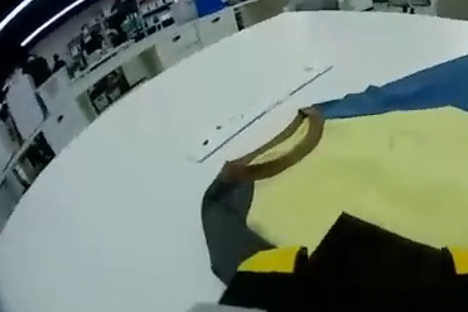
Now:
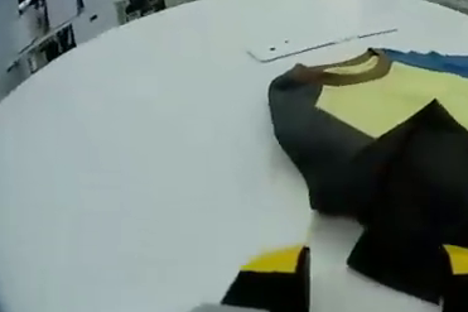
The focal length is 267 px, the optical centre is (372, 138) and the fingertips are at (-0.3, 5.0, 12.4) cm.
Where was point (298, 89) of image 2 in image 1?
[231, 194]
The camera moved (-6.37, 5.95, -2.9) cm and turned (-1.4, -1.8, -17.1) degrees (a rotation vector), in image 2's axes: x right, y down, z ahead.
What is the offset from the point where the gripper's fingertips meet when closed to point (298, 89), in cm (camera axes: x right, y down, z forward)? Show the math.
Match in image 1: (231, 194)
Lens distortion: too large to triangulate
Estimated depth ≈ 26.4 cm
Right of the camera ≈ -7.6 cm
Down from the camera ≈ -5.0 cm
Offset = (right, down, depth) - fingertips = (-7.6, -5.0, 26.4) - (-0.3, 5.0, 12.4) = (-7.3, -10.0, 14.0) cm
Between the fingers? no
